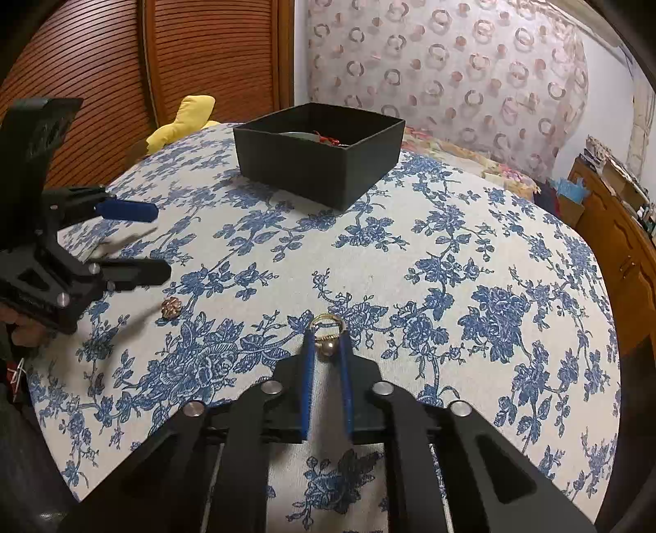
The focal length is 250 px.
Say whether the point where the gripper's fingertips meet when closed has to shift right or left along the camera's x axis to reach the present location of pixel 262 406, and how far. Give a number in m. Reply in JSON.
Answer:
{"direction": "left", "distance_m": 0.021}

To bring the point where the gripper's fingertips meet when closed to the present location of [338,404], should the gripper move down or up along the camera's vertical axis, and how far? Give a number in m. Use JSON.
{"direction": "down", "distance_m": 0.025}

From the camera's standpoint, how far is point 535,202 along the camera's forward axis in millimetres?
804

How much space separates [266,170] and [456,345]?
212 millimetres

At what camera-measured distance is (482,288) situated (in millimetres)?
155

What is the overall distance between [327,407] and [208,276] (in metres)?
0.12

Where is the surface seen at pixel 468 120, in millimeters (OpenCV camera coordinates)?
(1087, -1197, 1432)

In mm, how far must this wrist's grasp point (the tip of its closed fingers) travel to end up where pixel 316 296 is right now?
34

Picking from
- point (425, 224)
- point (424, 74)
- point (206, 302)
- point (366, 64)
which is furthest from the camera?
point (366, 64)

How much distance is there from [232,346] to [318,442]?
6.8cm

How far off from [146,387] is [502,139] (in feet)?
7.30

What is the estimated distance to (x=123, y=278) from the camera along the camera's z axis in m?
0.10

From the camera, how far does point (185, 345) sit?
0.416 ft

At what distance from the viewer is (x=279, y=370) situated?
92mm

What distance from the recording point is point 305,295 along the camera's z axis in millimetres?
151

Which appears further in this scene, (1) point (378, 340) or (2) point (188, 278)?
(2) point (188, 278)

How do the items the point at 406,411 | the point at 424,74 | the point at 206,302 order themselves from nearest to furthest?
the point at 406,411 → the point at 206,302 → the point at 424,74

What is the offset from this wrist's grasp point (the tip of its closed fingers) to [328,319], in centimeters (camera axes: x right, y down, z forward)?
(0.0, -1.3, 1.2)

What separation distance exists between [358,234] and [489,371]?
131 mm

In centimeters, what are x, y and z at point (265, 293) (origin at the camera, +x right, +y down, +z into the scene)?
(-3.7, 1.0, 15.1)

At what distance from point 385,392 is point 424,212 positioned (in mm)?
176

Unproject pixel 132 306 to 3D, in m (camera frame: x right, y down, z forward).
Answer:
(-0.139, 0.022, 0.141)

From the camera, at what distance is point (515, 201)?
0.23 metres

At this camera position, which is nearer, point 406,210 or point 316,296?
point 316,296

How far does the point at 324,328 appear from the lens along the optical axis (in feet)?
0.45

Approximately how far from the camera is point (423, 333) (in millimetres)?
135
